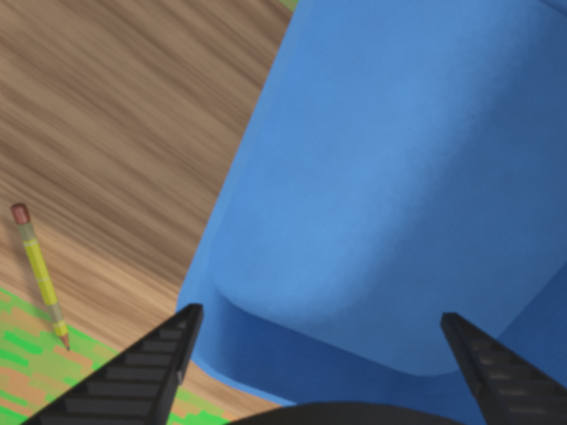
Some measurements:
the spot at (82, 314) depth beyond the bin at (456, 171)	2.2 inches
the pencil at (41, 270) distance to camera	10.5 inches
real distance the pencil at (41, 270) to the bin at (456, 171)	10.1 inches
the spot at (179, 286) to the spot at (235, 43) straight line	5.9 inches
